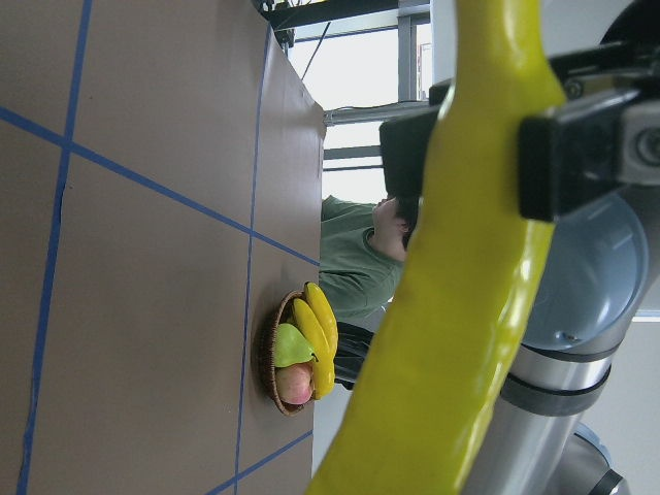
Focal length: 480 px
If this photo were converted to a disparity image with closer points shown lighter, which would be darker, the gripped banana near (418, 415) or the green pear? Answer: The green pear.
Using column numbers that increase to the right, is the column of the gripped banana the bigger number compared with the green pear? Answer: Yes.
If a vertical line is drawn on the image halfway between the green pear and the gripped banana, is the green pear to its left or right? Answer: Left.
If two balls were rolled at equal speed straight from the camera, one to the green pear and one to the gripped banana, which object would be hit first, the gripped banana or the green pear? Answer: The gripped banana.
